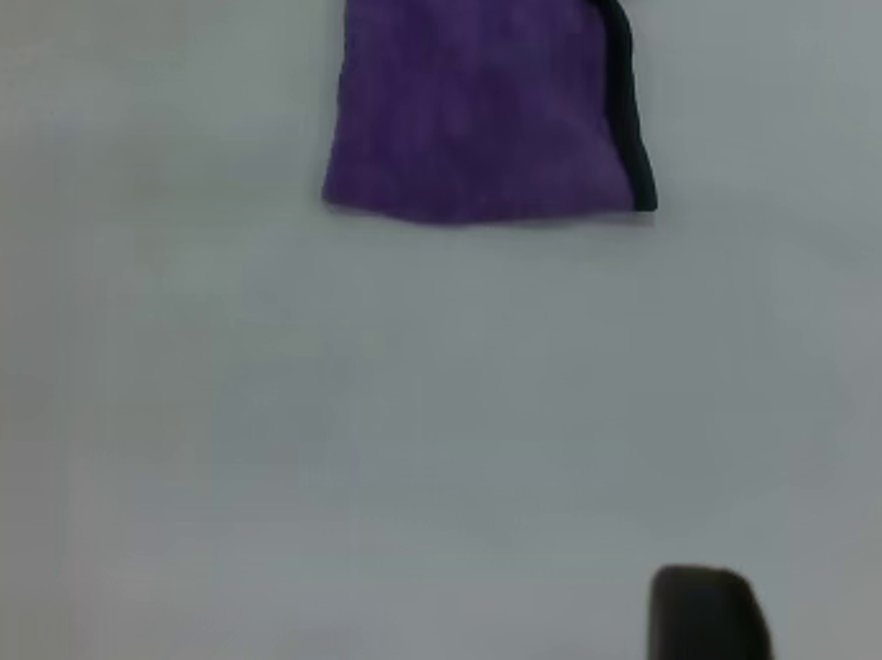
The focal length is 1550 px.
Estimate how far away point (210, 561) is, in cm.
48.3
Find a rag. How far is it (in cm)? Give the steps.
Position in the image: (483, 85)
Endpoints: (345, 53), (634, 85)
Span in the image = √((634 - 345)² + (85 - 53)²) = 291 px
Real span ≈ 10.7 cm
Depth = focal length · real span / span in the image = 1550 · 10.7 / 291 = 57.0 cm
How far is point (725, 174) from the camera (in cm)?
55.5
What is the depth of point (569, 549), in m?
0.48
